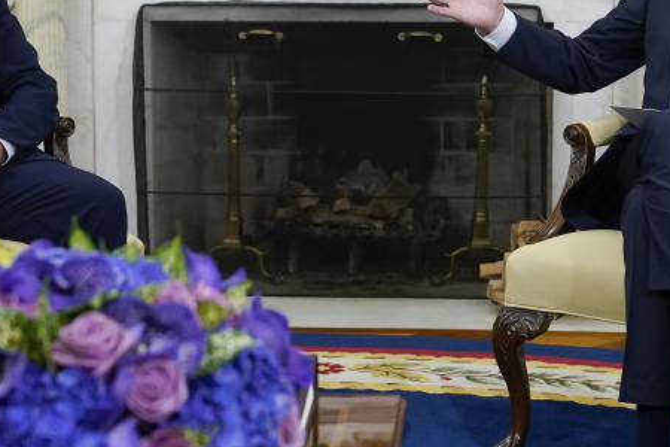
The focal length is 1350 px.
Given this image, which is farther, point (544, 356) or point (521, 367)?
point (544, 356)

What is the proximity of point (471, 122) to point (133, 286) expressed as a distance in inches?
124

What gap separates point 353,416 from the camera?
5.62 feet

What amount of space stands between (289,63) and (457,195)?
71cm

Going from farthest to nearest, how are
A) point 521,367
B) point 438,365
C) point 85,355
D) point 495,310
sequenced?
1. point 495,310
2. point 438,365
3. point 521,367
4. point 85,355

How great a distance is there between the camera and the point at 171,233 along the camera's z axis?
4.49 meters

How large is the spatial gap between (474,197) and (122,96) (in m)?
1.18

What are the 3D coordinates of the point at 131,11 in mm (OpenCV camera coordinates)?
(-653, -681, 4311)

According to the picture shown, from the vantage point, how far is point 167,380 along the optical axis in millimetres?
1136

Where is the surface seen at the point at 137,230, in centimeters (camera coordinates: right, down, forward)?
(-63, 2, 436)

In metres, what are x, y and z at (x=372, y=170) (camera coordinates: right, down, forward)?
(0.12, -0.17, 4.31)

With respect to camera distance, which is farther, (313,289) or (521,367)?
(313,289)

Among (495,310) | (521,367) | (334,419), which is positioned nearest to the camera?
(334,419)

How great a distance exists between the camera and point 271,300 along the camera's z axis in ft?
13.7

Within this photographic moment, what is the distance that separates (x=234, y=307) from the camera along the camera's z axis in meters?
1.28

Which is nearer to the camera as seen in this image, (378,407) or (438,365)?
(378,407)

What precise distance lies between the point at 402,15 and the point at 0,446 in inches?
125

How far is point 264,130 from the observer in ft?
14.3

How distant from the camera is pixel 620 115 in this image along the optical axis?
2.73 metres

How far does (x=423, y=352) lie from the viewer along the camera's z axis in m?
3.59

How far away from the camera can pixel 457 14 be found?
8.59 ft

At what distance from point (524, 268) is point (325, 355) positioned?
44.1 inches

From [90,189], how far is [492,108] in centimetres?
173
